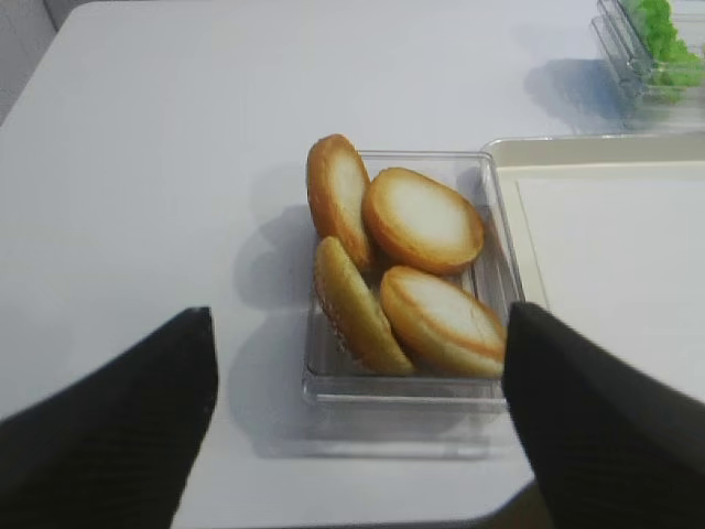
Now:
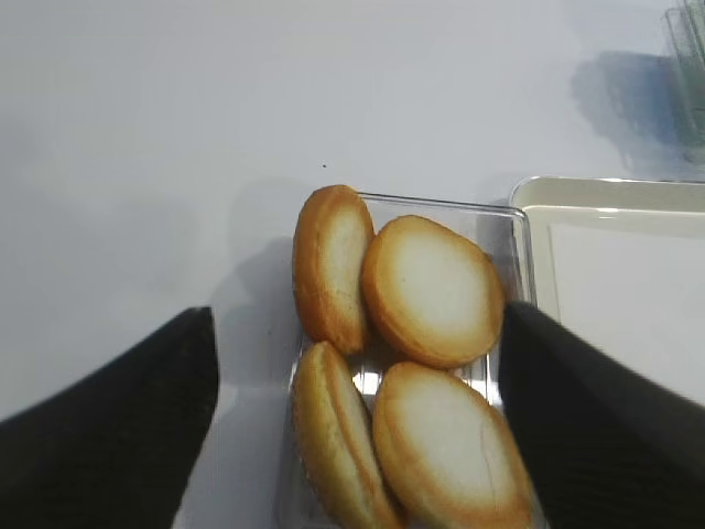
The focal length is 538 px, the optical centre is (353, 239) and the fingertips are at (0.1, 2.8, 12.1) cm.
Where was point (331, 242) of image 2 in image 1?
[336, 171]
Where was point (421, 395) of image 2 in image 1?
[418, 280]
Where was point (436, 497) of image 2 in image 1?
[434, 327]
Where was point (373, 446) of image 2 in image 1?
[382, 306]
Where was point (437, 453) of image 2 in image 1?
[434, 309]
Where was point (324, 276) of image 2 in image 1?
[332, 191]
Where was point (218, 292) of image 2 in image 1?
[246, 246]
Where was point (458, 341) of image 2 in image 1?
[446, 249]
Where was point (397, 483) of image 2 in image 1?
[401, 323]
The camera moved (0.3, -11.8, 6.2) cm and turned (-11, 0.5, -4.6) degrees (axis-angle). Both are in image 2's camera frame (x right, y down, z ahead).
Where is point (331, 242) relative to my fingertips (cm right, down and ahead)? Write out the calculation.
Same point in image 1: (336, 171)
Lens distortion: small
Without the rotation = (336, 171) rotated by (11, -0.5, 4.6) degrees = (340, 61)
Shift in y = 61 - 242 = -181 px
Pixels from centre = 61 - 239 = -178 px
Depth = (focal length × move down - pixels from centre × move ahead) / shift = (538 × (-11.8) - (-178) × 6.2) / (-181) = (-6348.4 - (-1103.6)) / (-181) = -5244.8 / (-181) = 29.0 cm
Right of the camera = (x - centre x) × depth / focal length = (331 - 353) × 29.0 / 538 = -1.2 cm
Down from the camera = (y - centre y) × depth / focal length = (242 - 239) × 29.0 / 538 = 0.2 cm
From the fingertips = (right, down, depth) - fingertips = (-1.2, 0.2, 29.0) - (0.1, 2.8, 12.1) = (-1.3, -2.6, 16.9) cm
Would closing now pinch that exact spot? no
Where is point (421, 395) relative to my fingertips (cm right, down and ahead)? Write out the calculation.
Same point in image 1: (418, 280)
Lens distortion: small
Without the rotation = (418, 280) rotated by (11, -0.5, 4.6) degrees = (414, 181)
Shift in y = 181 - 395 = -214 px
Pixels from centre = 181 - 239 = -58 px
Depth = (focal length × move down - pixels from centre × move ahead) / shift = (538 × (-11.8) - (-58) × 6.2) / (-214) = (-6348.4 - (-359.6)) / (-214) = -5988.8 / (-214) = 28.0 cm
Right of the camera = (x - centre x) × depth / focal length = (421 - 353) × 28.0 / 538 = 3.5 cm
Down from the camera = (y - centre y) × depth / focal length = (395 - 239) × 28.0 / 538 = 8.1 cm
From the fingertips = (right, down, depth) - fingertips = (3.5, 8.1, 28.0) - (0.1, 2.8, 12.1) = (3.4, 5.3, 15.9) cm
Would closing now pinch that exact spot? no
